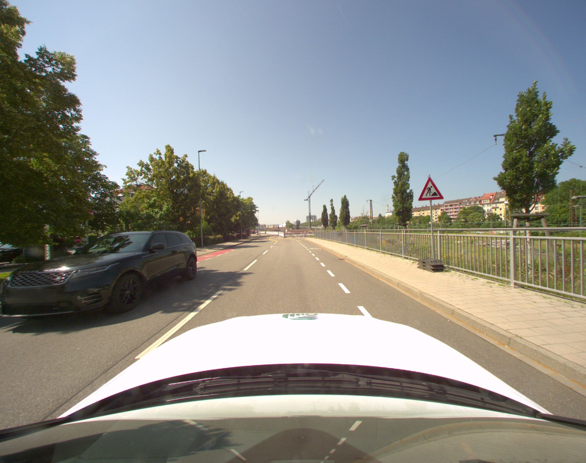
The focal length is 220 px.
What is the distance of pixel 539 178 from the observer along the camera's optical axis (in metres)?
5.86

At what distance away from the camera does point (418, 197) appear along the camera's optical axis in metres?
6.93

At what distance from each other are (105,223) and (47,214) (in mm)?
11368

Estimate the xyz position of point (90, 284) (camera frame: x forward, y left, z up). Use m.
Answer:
(4.16, 3.92, -1.02)

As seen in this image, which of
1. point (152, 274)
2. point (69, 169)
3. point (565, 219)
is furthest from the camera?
point (565, 219)

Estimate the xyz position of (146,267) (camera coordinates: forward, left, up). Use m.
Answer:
(5.03, 3.46, -0.85)

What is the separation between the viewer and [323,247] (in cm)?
1951

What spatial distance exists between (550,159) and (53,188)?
15.5m

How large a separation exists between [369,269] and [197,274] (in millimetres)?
6184

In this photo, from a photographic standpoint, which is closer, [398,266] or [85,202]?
[398,266]

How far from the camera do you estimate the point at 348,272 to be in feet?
25.6

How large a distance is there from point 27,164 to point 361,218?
65.9 ft

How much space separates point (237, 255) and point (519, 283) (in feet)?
44.2

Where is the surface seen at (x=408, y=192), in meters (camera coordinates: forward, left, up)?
(13.08, -6.66, 2.20)

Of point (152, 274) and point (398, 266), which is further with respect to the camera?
point (398, 266)

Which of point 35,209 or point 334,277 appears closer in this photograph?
point 334,277

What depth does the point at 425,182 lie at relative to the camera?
22.7 feet

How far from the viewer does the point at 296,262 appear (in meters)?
10.7

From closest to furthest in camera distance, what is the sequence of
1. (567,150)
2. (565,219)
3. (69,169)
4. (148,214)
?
(567,150)
(69,169)
(148,214)
(565,219)

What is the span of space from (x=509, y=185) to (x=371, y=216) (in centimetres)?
6256

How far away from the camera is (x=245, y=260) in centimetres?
1176

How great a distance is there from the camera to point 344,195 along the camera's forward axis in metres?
27.3

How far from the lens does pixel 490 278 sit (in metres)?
5.66
